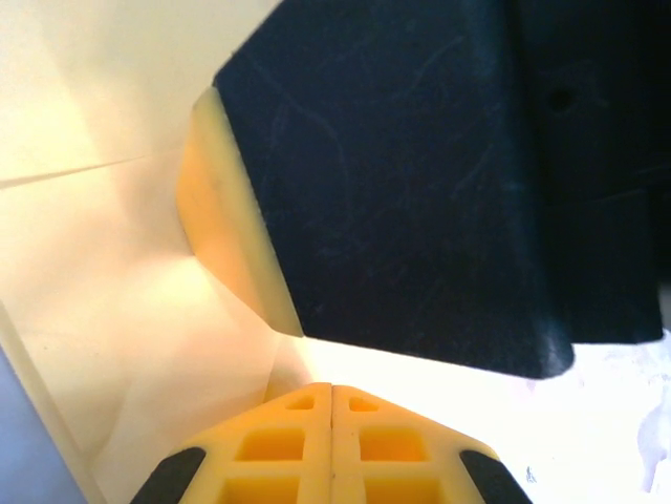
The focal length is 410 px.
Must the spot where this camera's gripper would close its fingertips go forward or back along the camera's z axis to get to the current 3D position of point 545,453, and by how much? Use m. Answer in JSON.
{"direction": "forward", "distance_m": 0.052}

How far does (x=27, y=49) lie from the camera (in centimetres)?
7.6

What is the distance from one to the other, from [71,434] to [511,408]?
0.128 meters

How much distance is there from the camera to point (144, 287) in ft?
0.266

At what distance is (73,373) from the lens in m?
0.072

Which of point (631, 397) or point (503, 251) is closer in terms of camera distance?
point (503, 251)

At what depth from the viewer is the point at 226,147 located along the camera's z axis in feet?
0.181

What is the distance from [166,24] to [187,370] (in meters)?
0.076

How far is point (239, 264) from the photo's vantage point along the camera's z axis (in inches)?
2.49

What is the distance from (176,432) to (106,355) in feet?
0.066

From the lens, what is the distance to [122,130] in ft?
0.273

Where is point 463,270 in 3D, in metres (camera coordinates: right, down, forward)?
(0.014, 0.002, 0.044)

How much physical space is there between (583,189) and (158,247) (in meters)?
0.074

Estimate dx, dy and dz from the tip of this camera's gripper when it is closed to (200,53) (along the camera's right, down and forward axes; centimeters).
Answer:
(-3.1, -8.2, 0.2)

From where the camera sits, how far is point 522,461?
13.7cm

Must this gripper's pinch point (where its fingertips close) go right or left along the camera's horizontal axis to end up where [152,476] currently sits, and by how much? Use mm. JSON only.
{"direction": "left", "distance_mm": 25}

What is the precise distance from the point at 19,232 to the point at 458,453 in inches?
3.22

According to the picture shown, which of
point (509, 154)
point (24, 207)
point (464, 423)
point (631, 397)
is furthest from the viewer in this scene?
point (631, 397)

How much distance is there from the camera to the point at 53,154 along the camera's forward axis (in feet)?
0.249

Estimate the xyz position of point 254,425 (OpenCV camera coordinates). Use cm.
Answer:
(-1.3, 3.0, 7.2)

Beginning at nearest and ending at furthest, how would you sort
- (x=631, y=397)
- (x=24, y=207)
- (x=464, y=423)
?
(x=24, y=207)
(x=464, y=423)
(x=631, y=397)

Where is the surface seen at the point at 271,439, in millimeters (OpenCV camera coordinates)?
(-10, 32, 72)

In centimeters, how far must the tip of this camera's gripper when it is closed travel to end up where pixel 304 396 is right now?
1.3

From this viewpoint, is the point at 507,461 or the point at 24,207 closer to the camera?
the point at 24,207

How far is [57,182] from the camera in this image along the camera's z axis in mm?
75

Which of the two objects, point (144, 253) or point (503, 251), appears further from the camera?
point (144, 253)

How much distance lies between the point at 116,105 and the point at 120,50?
1.2 cm
